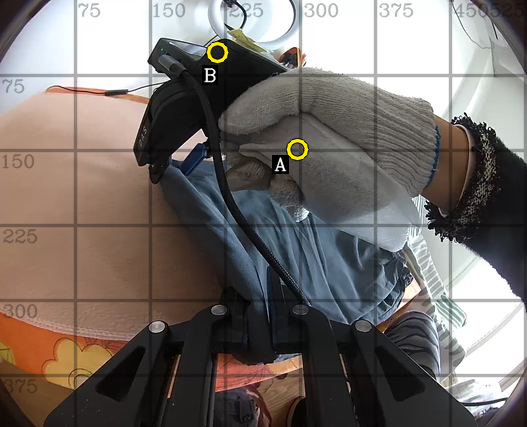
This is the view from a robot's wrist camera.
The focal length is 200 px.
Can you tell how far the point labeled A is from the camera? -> ~8.4 cm
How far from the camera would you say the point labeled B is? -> ~7.8 cm
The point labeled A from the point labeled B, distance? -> ~7.0 cm
